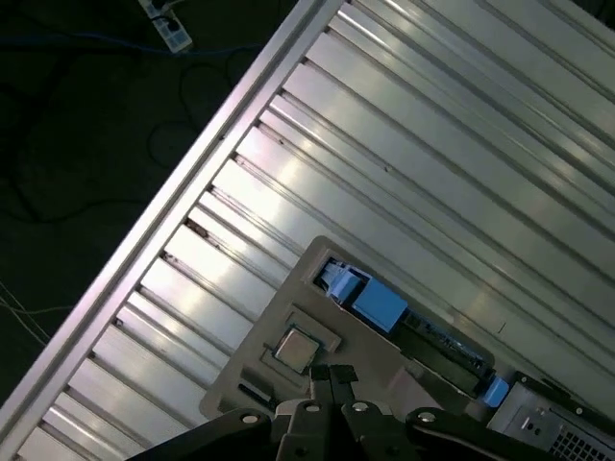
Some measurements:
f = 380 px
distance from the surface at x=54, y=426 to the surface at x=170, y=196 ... 25.2 centimetres.
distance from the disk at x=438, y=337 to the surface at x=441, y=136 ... 23.4 centimetres.
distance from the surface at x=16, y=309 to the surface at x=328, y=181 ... 124.4 centimetres.
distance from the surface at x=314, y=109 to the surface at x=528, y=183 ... 23.0 centimetres.
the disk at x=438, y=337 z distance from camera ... 22.3 centimetres.
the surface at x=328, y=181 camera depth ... 37.9 centimetres.
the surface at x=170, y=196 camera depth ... 37.3 centimetres.
